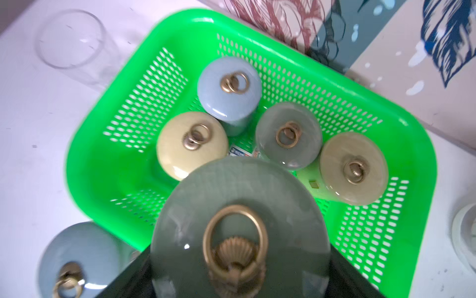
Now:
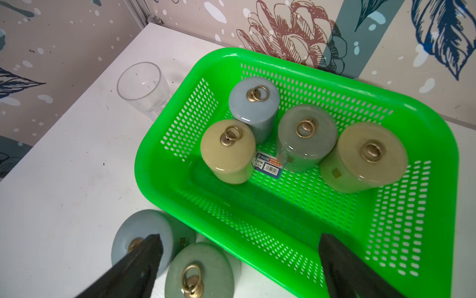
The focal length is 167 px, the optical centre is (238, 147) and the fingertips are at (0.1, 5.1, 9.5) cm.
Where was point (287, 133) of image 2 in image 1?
[266, 138]
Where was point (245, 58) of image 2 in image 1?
[223, 28]
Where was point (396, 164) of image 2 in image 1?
[376, 186]
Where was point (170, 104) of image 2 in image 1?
[117, 82]
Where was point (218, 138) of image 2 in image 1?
[180, 138]
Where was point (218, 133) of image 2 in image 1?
[180, 131]
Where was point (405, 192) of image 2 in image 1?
[377, 208]
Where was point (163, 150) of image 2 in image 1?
[108, 143]
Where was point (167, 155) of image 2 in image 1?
[115, 148]
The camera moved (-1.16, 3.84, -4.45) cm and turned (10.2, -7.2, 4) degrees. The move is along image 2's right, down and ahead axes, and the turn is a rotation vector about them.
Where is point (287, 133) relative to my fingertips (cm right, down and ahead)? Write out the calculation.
In image 1: (266, 138)
Lens distortion: small
Without the rotation = (266, 138) rotated by (-10.2, 7.2, -4) degrees = (289, 165)
Disparity in y = 165 - 133 = 32 px
Pixels from centre = 165 - 147 = 18 px
Depth = (focal length × move down - pixels from centre × move ahead) / disparity = (167 × 3.84 - 18 × (-4.45)) / 32 = (641.28 - (-80.1)) / 32 = 721.38 / 32 = 22.5 cm
Right of the camera ≈ 6.7 cm
Down from the camera ≈ -1.7 cm
From the fingertips = (right, down, depth) - fingertips = (6.7, -1.7, 22.5) - (0.1, 5.1, 9.5) = (6.6, -6.8, 13.0) cm
If I closed now, would that point be between the fingertips? no
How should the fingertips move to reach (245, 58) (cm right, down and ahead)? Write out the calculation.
In image 1: (223, 28)
Lens distortion: small, but non-square pixels can throw off triangulation
Depth ≈ 28.2 cm
Right of the camera ≈ 1.3 cm
Down from the camera ≈ -14.0 cm
From the fingertips = (right, down, depth) - fingertips = (1.3, -14.0, 28.2) - (0.1, 5.1, 9.5) = (1.2, -19.1, 18.7) cm
If I closed now, would that point be between the fingertips? no
